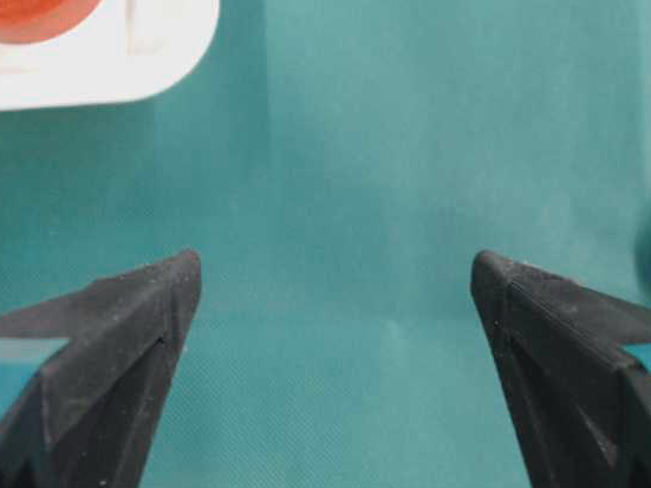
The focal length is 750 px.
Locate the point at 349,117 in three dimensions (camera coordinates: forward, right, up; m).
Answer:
(0.275, 0.009, 0.046)

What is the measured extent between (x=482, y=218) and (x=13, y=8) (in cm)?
18.2

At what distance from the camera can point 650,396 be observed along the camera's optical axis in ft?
0.30

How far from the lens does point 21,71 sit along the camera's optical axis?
0.28 metres

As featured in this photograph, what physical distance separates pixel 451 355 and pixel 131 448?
6.20 inches

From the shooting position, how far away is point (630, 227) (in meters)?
0.27

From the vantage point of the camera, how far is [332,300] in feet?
0.88

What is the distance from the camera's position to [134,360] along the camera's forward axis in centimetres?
12.6

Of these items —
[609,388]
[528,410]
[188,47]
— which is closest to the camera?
[609,388]

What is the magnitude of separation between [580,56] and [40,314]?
224 millimetres

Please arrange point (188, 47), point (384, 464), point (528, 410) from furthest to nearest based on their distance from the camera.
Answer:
point (384, 464)
point (188, 47)
point (528, 410)

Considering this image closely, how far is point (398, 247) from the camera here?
27.0 centimetres

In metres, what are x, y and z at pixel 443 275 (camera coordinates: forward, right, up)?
(0.269, 0.042, -0.011)

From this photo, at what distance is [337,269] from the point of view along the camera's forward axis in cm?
27.0

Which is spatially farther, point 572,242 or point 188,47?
point 572,242

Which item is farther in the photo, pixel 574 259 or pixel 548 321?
pixel 574 259

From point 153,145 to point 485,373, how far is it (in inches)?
5.71

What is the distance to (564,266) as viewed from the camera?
268 millimetres

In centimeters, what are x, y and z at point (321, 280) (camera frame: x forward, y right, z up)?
(27.0, -0.1, -1.3)

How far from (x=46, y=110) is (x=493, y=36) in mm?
168

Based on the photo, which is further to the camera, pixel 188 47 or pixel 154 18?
pixel 154 18

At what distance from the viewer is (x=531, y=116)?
27.3 cm

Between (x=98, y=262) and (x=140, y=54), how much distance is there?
0.08 metres
